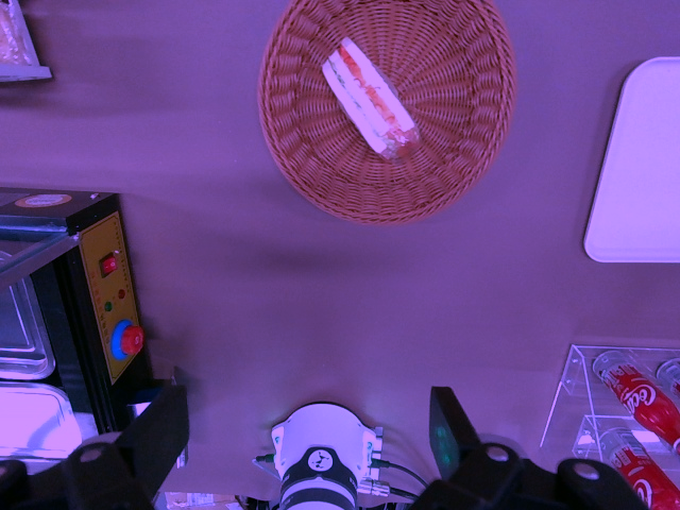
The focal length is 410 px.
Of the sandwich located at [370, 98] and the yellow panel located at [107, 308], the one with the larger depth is the yellow panel.
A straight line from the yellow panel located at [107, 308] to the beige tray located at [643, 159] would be 0.75 meters long.
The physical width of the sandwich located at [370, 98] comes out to 0.05 meters.
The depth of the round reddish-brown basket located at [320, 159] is 0.54 meters.
